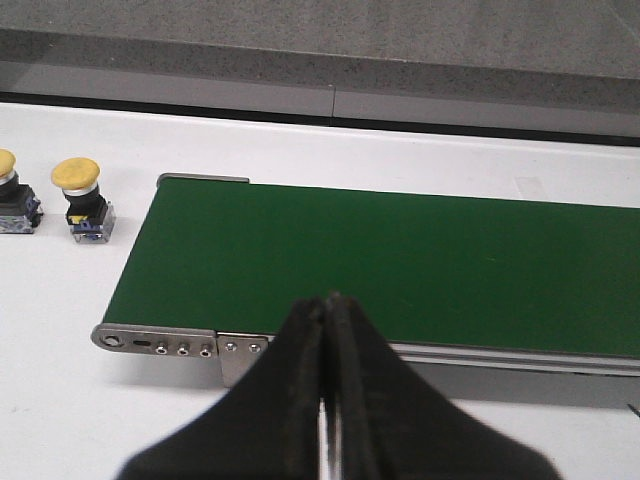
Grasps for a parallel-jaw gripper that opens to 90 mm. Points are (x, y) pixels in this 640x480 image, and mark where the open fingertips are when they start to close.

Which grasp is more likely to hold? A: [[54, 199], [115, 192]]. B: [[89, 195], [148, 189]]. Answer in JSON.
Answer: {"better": "A", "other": "finger_hits_object"}

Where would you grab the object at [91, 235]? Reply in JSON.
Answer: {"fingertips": [[48, 208], [119, 187]]}

